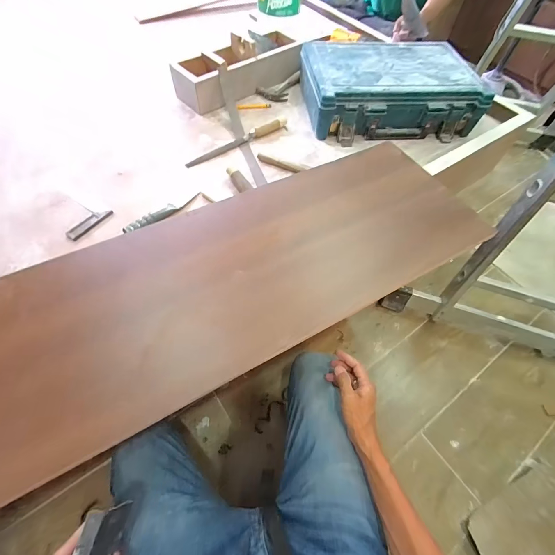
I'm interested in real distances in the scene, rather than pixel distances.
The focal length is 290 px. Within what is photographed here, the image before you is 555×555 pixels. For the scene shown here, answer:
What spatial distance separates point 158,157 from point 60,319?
1.629ft

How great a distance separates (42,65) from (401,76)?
47.84 inches

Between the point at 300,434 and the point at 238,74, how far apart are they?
3.147ft

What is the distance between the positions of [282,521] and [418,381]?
1.946 ft

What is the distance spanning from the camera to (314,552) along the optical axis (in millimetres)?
417

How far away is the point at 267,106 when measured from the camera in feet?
2.972

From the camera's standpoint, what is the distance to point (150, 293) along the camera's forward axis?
513 millimetres

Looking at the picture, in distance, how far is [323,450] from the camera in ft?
1.627

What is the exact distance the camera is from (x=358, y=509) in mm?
441

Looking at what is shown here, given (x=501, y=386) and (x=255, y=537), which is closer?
(x=255, y=537)

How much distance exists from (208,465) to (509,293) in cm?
90.8

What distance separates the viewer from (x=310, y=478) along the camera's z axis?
47.6cm

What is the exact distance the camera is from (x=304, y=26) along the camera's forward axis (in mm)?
1185

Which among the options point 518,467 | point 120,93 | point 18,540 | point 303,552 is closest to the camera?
point 303,552

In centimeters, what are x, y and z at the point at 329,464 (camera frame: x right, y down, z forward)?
(8.6, 30.7, 48.2)

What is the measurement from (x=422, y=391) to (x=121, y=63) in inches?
59.31

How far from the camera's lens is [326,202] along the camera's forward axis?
2.016 feet

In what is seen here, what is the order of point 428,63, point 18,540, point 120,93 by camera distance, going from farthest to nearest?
1. point 120,93
2. point 428,63
3. point 18,540

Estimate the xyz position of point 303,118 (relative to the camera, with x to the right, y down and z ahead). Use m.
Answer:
(0.080, -0.482, 0.887)

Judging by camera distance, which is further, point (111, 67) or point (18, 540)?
point (111, 67)

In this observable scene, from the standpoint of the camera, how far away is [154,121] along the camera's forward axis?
2.839 ft

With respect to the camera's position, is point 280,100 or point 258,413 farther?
point 280,100

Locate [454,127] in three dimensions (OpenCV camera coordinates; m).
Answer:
(0.509, -0.431, 0.843)
